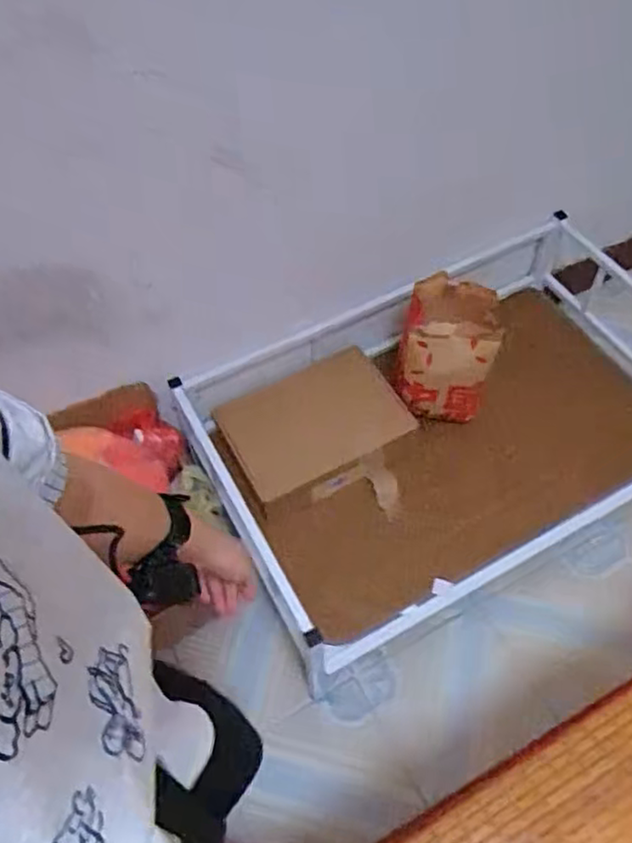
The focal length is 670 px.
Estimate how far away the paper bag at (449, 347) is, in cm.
124.8
